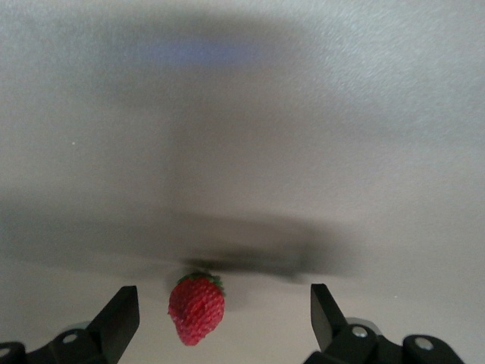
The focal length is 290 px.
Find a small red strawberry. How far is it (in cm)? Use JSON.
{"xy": [195, 305], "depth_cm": 15.4}
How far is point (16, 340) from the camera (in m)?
0.207
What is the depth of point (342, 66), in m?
0.121
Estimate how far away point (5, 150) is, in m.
0.147
